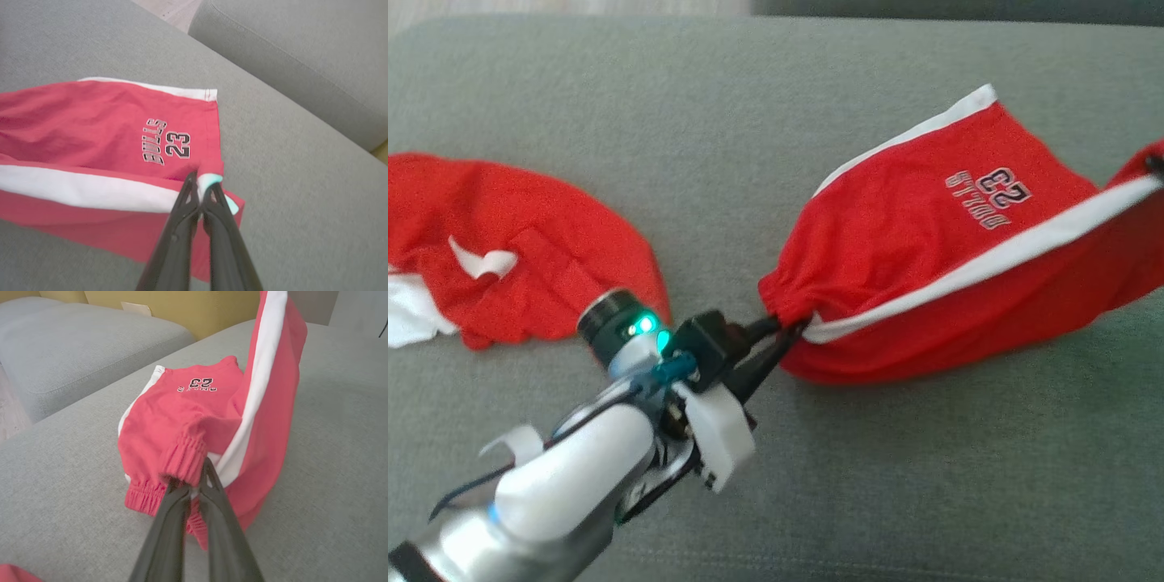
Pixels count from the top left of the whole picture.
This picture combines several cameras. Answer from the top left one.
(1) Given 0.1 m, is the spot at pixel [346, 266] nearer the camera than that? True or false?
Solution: false
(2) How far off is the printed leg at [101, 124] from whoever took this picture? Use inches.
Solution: 9.6 in
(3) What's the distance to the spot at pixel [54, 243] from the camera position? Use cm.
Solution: 20.7 cm
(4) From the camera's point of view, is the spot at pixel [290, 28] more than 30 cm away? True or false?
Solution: true
